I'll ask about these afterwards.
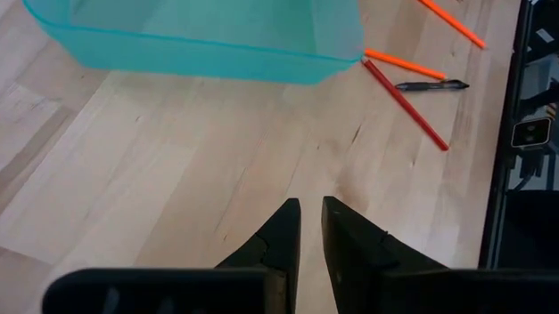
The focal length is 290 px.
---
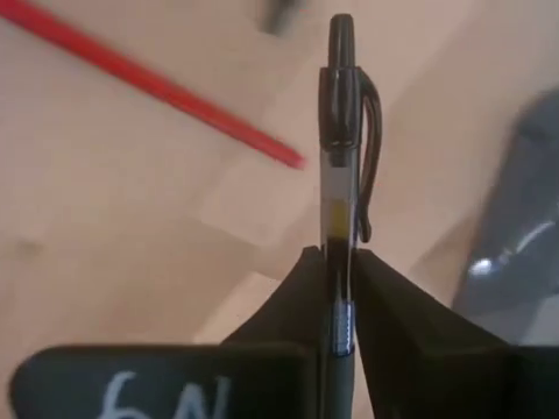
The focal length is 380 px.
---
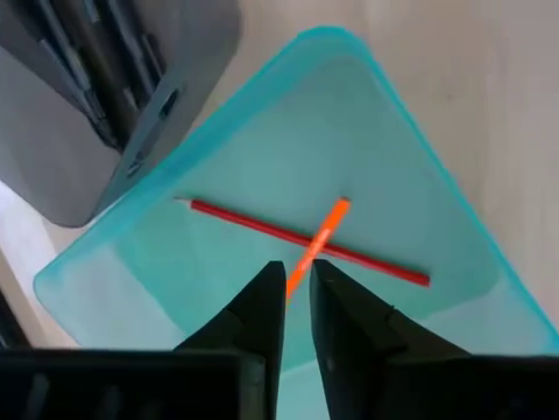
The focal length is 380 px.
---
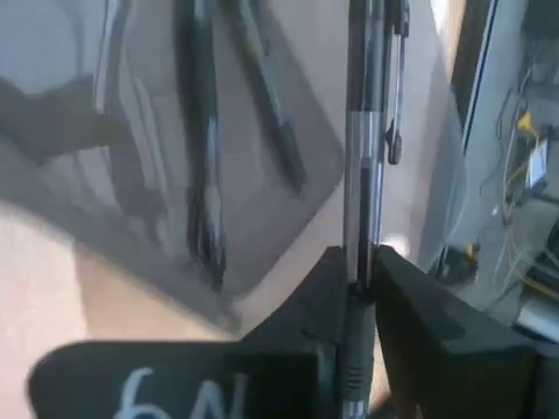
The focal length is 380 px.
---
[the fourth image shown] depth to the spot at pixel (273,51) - 19 centimeters.
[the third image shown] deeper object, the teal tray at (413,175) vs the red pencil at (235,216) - The red pencil.
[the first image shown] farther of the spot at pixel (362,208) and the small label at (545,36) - The small label at (545,36).
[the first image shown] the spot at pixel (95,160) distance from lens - 23 centimeters.
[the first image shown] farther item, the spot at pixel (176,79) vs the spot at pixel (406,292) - The spot at pixel (176,79).
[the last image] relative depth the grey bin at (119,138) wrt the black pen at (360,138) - 7 centimeters.
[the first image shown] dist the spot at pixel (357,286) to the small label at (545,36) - 92 centimeters.
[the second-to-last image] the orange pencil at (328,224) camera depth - 24 centimeters.
